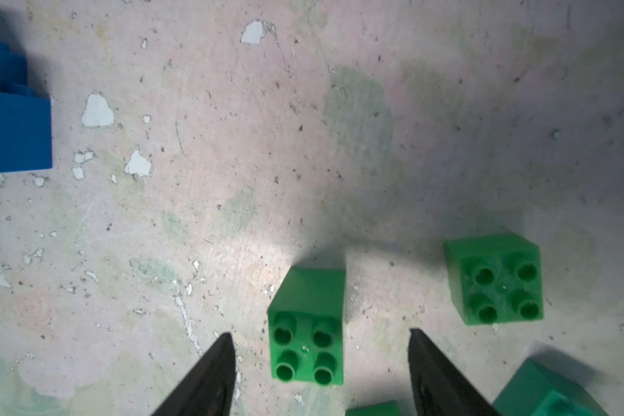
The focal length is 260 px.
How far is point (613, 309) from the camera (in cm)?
12.2
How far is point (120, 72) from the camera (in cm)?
14.2
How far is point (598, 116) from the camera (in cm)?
11.0
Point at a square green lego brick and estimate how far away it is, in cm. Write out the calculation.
Position in the image: (309, 338)
Opposite edges: (267, 326), (342, 327)
Apparent size = sqrt((342 - 267)^2 + (327 - 326)^2) = 75 px
Physical size ≈ 3.1 cm
Depth = focal length * physical size / apparent size = 260 * 3.1 / 75 = 10.7 cm
